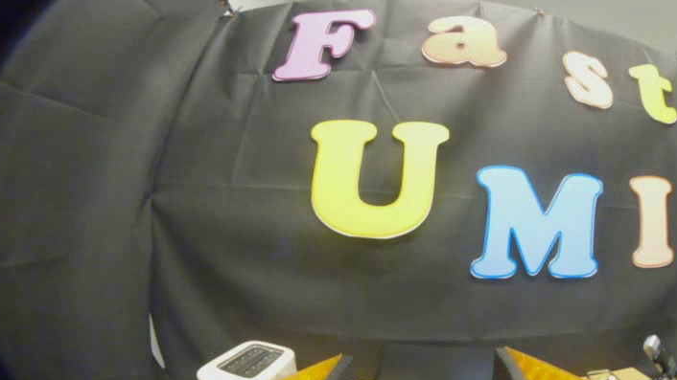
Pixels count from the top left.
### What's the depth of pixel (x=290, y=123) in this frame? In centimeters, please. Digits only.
87.7

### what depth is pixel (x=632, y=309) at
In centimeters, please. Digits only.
50.1

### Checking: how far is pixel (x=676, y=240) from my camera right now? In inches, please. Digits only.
19.4

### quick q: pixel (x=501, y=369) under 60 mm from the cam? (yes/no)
no

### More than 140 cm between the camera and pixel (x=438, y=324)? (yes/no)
no

